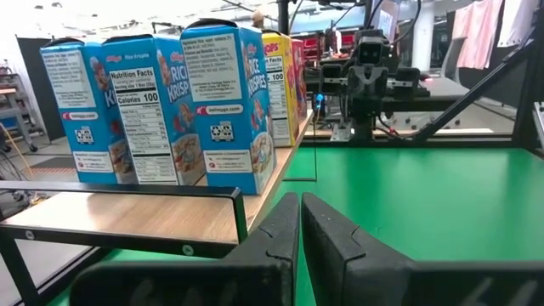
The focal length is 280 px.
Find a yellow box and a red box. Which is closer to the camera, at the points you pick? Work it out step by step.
Yellow box: at (278, 51), depth: about 27.8 cm
Red box: at (299, 49), depth: about 40.9 cm
Depths: 27.8 < 40.9
Answer: yellow box
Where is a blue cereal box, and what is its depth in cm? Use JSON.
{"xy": [222, 46], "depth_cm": 17.1}
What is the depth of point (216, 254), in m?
0.157
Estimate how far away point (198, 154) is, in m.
0.241
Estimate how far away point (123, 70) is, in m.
0.193
